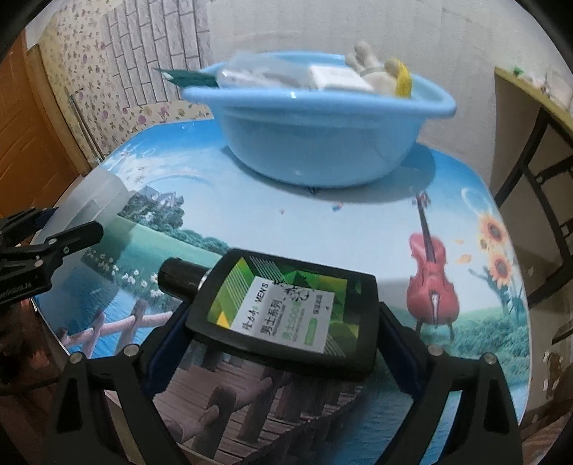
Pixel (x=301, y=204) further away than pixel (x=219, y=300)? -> Yes
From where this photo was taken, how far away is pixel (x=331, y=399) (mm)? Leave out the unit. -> 90
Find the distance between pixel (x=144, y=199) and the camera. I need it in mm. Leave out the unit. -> 193
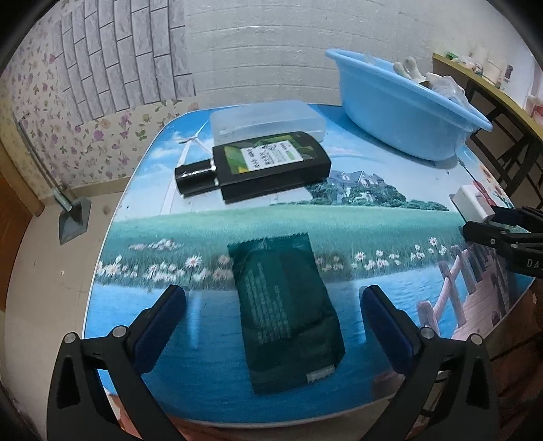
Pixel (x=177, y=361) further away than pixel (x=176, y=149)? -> No
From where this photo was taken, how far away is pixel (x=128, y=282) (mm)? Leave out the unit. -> 115
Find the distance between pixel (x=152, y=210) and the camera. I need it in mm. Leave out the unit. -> 153
